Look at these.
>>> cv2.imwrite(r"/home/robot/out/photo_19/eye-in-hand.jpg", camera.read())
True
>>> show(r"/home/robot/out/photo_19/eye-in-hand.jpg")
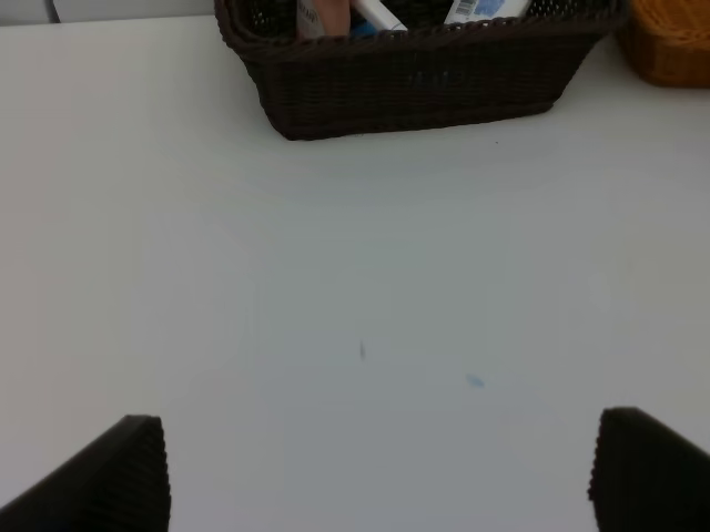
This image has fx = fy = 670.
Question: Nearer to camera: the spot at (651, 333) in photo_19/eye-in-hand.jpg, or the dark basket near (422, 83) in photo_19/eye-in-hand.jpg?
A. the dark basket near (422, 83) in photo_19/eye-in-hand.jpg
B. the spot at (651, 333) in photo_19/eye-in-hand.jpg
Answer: B

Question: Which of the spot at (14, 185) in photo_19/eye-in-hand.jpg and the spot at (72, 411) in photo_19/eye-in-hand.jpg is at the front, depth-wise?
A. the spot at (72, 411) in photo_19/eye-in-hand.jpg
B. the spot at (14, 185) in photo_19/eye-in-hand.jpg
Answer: A

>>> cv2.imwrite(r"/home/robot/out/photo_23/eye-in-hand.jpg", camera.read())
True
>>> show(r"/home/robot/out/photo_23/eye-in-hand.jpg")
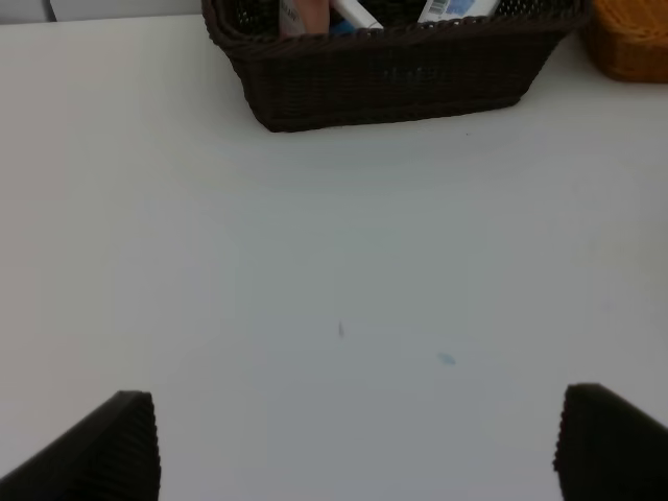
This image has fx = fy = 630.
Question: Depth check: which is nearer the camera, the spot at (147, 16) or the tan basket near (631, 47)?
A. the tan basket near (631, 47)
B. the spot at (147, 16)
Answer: A

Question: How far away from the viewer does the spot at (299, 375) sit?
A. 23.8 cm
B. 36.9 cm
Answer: B

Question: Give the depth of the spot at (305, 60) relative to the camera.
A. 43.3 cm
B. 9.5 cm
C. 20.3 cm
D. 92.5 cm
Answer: A

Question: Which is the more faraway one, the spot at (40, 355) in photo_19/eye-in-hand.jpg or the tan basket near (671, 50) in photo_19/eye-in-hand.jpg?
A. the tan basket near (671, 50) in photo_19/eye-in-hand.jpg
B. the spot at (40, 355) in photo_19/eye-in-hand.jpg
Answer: A

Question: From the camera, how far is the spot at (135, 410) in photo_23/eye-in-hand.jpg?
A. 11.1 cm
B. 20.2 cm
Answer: A

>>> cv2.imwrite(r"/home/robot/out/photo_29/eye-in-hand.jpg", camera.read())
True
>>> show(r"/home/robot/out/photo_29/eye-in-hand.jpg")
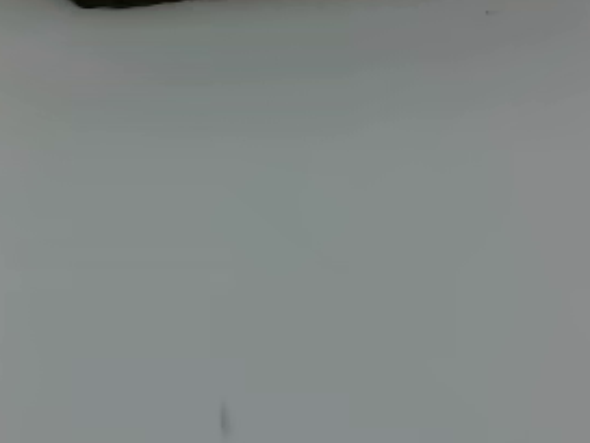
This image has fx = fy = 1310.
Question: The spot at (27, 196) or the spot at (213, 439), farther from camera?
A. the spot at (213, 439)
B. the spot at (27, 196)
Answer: B

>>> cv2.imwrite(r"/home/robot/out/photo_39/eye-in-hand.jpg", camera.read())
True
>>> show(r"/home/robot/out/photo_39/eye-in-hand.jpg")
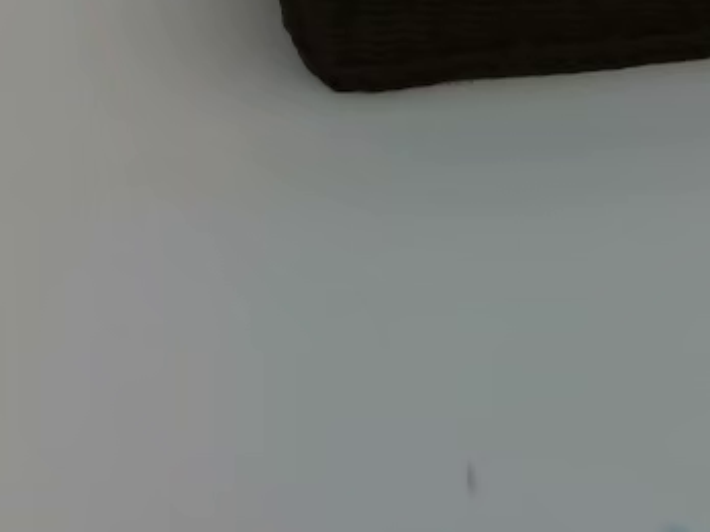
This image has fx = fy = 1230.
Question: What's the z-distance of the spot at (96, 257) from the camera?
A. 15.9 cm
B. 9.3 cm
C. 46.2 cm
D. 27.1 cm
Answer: C

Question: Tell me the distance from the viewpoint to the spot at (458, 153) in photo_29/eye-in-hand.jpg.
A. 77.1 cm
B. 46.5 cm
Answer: B

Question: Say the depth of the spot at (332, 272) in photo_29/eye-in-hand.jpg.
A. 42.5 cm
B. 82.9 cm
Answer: A

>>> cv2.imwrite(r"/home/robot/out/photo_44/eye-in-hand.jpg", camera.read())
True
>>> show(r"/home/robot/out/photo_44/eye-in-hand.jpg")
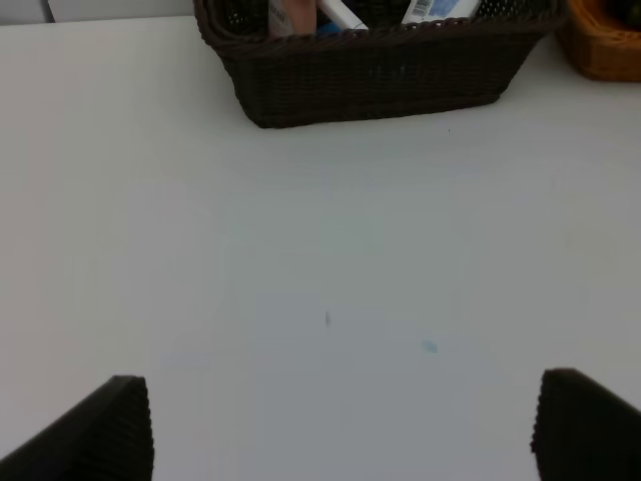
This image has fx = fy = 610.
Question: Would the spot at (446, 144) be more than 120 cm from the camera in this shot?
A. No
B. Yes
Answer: A

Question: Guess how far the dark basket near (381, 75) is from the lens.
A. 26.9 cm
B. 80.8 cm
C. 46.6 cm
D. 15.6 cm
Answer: C

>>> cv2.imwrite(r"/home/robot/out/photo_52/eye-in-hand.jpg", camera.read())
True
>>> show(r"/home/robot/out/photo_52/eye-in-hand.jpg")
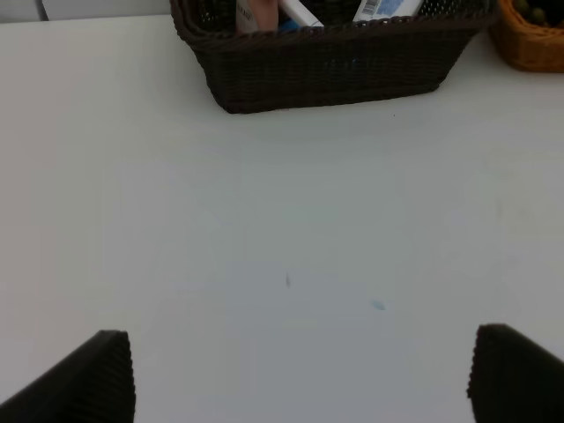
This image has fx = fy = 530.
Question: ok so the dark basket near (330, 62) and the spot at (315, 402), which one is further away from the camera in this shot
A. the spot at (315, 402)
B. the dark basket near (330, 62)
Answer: B

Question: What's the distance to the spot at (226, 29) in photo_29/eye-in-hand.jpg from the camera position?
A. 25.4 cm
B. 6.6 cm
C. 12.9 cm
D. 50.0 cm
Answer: D

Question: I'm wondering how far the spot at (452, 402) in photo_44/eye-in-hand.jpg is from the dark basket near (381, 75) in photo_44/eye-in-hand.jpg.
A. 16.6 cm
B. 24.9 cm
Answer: B

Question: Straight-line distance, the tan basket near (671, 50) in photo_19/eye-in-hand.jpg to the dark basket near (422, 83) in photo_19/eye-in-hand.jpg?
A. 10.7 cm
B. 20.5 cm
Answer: B

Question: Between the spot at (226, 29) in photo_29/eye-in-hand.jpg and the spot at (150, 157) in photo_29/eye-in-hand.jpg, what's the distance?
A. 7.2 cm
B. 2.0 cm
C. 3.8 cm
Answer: A

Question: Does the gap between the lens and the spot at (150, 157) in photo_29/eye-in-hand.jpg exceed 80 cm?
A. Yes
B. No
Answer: B

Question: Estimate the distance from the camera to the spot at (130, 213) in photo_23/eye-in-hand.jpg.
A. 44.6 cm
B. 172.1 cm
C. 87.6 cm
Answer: A

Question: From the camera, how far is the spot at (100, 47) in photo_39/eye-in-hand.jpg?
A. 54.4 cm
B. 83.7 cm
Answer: A

